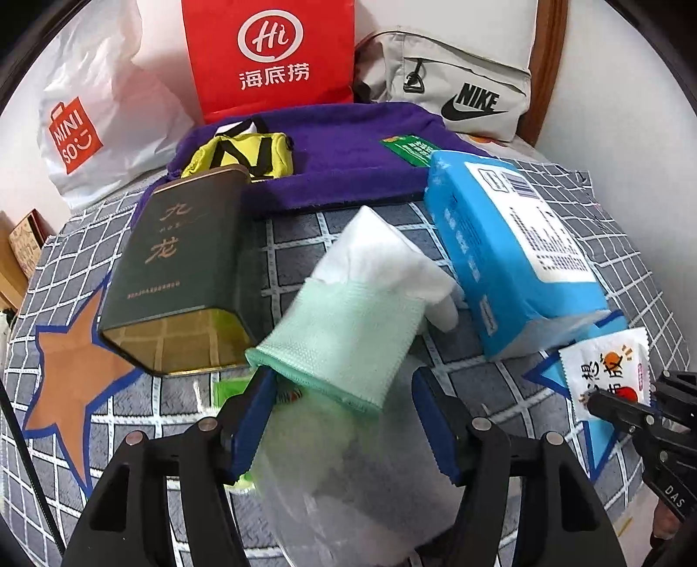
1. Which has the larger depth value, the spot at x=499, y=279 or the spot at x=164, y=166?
spot at x=164, y=166
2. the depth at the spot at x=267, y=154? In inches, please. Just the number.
8.6
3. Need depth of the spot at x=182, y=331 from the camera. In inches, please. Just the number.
4.0
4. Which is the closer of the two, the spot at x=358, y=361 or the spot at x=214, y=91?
spot at x=358, y=361
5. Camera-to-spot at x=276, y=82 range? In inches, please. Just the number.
10.5
